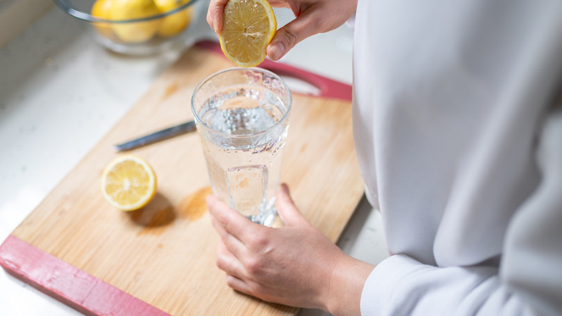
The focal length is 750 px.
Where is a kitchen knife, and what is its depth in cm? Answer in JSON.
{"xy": [157, 136], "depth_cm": 75.7}
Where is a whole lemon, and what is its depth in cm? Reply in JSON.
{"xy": [133, 10], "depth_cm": 81.0}
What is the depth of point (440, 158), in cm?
51.1
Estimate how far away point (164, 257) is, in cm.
66.5
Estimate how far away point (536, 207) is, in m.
0.46
